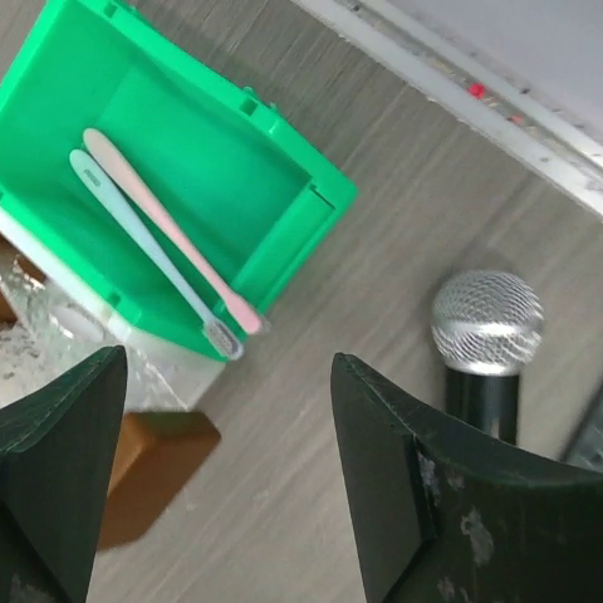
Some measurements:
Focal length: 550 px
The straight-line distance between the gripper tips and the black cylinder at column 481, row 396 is 16.6 centimeters.
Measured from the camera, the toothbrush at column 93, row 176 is 33.9 centimeters away.
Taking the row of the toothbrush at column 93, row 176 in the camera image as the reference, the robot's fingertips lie below it.
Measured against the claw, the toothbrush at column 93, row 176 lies left.
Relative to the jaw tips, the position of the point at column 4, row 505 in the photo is lower.
